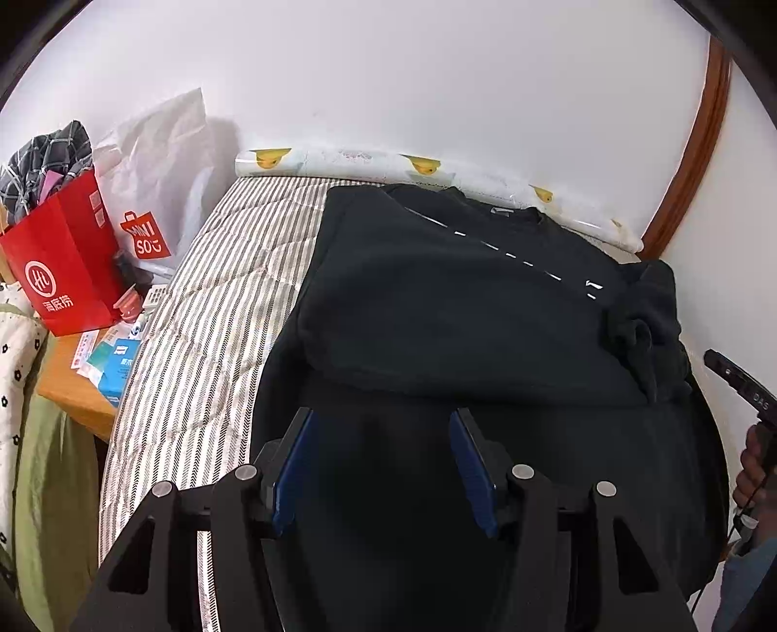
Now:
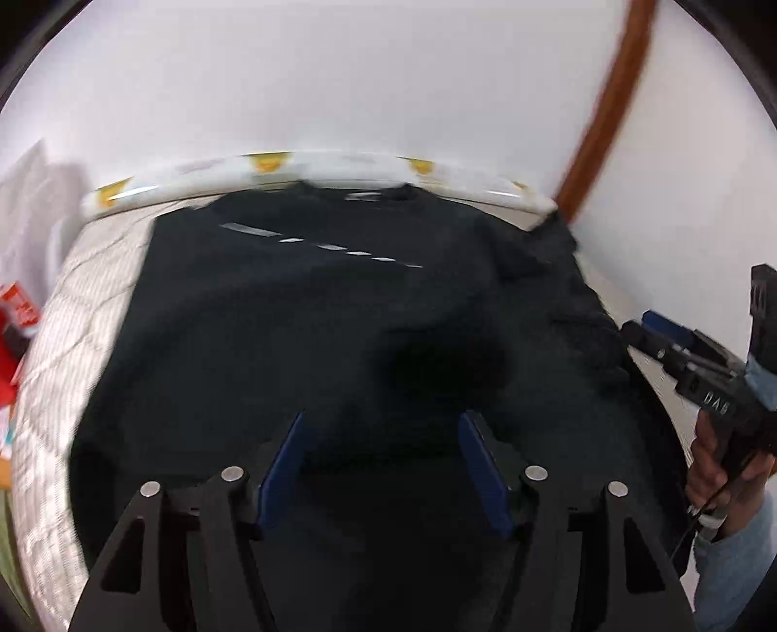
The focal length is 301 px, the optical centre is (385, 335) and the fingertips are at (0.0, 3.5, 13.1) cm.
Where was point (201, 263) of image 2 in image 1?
[392, 233]
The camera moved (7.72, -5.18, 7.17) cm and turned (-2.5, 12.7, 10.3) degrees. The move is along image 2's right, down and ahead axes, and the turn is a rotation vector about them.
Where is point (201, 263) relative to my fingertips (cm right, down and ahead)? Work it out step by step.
In image 1: (392, 233)
Lens distortion: too large to triangulate
Depth by eye: about 22.2 cm
Right of the camera: about -16.0 cm
Down from the camera: about -6.2 cm
Offset = (right, down, depth) - fingertips = (-16.0, -6.2, 22.2) - (0.0, 3.5, 13.1) = (-16.0, -9.7, 9.1) cm
Is that point where the fingertips would close? no
